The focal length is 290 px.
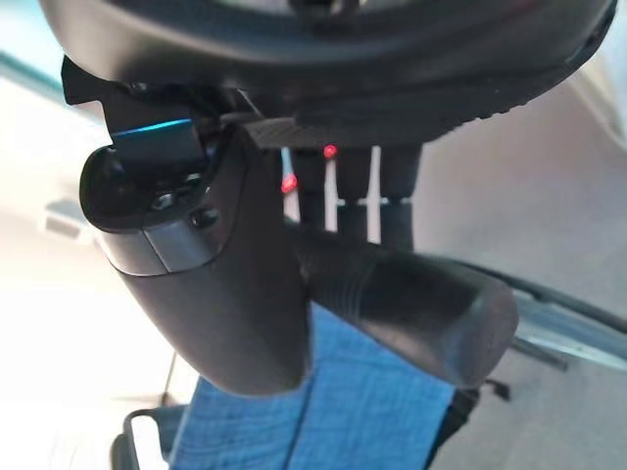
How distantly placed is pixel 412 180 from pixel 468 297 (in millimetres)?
66

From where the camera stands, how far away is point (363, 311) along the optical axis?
84 millimetres

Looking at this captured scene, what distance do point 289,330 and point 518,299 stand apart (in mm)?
349

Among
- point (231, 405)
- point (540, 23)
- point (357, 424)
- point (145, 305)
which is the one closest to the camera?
point (540, 23)

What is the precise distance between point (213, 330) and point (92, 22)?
2.36 inches

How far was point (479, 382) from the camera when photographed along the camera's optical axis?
76 millimetres

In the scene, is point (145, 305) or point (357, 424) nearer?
point (145, 305)

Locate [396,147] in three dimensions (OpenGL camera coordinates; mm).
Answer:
(32, 37, -113)

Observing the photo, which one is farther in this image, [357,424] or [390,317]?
[357,424]

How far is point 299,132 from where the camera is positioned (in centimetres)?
7.1

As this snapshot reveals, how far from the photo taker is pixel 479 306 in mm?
70

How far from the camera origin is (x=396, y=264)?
8.7 cm

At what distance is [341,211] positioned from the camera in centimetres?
13.0

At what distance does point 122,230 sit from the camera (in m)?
0.054

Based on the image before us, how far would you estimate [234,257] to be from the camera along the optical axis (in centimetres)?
6.3

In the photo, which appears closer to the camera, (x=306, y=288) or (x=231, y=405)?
(x=306, y=288)

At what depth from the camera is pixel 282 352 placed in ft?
0.269

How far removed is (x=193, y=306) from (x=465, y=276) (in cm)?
6.6

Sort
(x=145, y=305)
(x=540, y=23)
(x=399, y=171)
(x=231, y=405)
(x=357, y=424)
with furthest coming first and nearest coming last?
(x=357, y=424)
(x=231, y=405)
(x=399, y=171)
(x=145, y=305)
(x=540, y=23)

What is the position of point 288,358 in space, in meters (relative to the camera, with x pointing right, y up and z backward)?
(-0.007, -0.033, -0.085)

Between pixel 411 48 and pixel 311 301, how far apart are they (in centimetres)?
7.2

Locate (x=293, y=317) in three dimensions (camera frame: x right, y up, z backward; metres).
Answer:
(-0.005, -0.020, -0.082)

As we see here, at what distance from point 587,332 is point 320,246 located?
35.7cm
